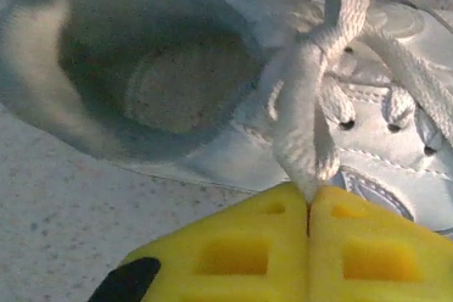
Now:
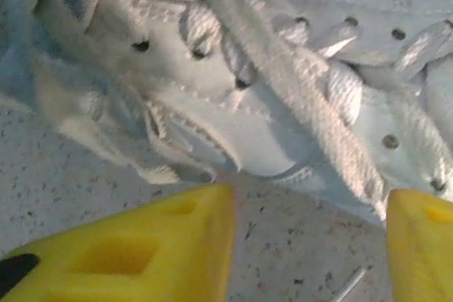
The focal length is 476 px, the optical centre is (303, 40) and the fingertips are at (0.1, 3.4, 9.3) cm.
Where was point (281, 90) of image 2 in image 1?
out of view
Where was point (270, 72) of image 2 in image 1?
out of view
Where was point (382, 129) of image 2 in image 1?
out of view
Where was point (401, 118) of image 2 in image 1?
out of view
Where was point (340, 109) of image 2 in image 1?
out of view
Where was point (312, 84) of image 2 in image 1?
out of view
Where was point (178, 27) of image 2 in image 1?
[381, 107]
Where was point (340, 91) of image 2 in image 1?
out of view
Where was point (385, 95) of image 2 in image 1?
out of view
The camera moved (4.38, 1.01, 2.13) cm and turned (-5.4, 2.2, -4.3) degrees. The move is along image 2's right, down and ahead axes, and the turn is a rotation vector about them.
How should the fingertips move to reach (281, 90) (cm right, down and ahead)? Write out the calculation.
In image 1: out of view, so can't triangulate
Estimated depth ≈ 11.5 cm
Right of the camera = (x − centre x) × depth ÷ focal length = (281 − 303) × 11.5 ÷ 476 = -0.5 cm
Down from the camera = (y − centre y) × depth ÷ focal length = (90 − 40) × 11.5 ÷ 476 = 1.2 cm
Offset = (right, down, depth) − fingertips = (-0.5, 1.2, 11.5) − (0.1, 3.4, 9.3) = (-0.6, -2.2, 2.2) cm
If I closed now, would that point be between the fingertips? no
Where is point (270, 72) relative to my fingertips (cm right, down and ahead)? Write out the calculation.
In image 1: out of view, so can't triangulate
Estimated depth ≈ 11.4 cm
Right of the camera = (x − centre x) × depth ÷ focal length = (270 − 303) × 11.4 ÷ 476 = -0.8 cm
Down from the camera = (y − centre y) × depth ÷ focal length = (72 − 40) × 11.4 ÷ 476 = 0.8 cm
Offset = (right, down, depth) − fingertips = (-0.8, 0.8, 11.4) − (0.1, 3.4, 9.3) = (-0.9, -2.6, 2.1) cm
If I closed now, would that point be between the fingertips? no
